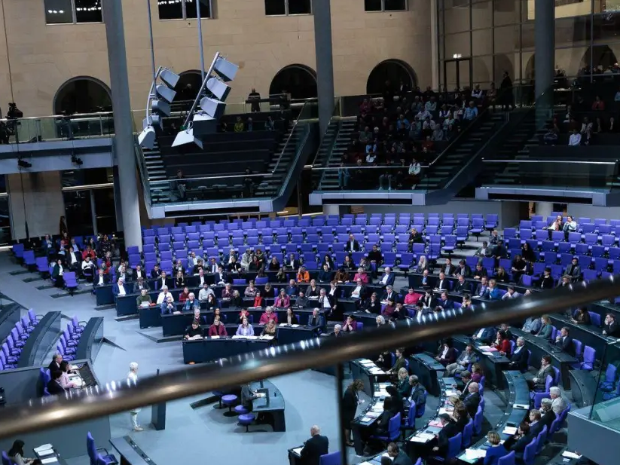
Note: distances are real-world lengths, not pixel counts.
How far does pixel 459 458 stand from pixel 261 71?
21.9 meters

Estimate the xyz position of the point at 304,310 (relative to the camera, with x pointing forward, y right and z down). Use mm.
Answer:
(16871, -128, 1651)

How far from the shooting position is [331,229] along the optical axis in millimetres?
22052

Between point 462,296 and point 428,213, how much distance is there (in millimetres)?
9772

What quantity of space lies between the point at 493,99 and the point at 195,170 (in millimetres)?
9596

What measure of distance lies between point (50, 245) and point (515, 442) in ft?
58.0

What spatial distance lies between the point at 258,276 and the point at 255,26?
44.3ft

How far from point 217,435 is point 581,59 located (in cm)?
2417

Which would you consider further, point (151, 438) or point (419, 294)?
point (419, 294)

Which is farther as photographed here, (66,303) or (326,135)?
(326,135)

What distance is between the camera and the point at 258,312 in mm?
17342

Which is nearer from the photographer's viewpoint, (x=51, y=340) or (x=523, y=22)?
(x=51, y=340)

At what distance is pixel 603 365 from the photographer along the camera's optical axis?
9.03m

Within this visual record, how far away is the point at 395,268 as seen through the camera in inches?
752

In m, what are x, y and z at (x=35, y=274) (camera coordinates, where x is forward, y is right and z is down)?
(23.29, -8.25, 1.27)

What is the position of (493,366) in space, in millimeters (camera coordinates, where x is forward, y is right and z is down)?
(13279, 2948, 2177)

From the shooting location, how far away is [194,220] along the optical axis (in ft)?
91.3

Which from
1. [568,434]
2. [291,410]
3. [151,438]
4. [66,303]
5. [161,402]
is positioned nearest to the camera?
[161,402]

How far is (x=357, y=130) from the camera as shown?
83.7ft

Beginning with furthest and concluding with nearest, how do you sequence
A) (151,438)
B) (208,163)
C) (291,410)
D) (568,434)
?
(208,163) → (568,434) → (151,438) → (291,410)

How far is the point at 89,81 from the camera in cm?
2800

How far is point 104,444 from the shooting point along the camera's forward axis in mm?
5825

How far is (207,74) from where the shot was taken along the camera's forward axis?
17.2 m
